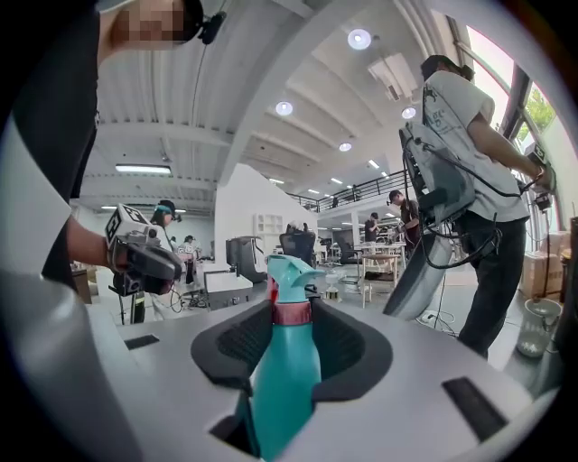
> closer one? the spot at (x=354, y=153) / the spot at (x=256, y=156)
spot at (x=354, y=153)
> closer one? the spot at (x=260, y=154) / the spot at (x=219, y=170)
spot at (x=219, y=170)
> closer one? the spot at (x=171, y=260) / the spot at (x=321, y=181)
spot at (x=171, y=260)
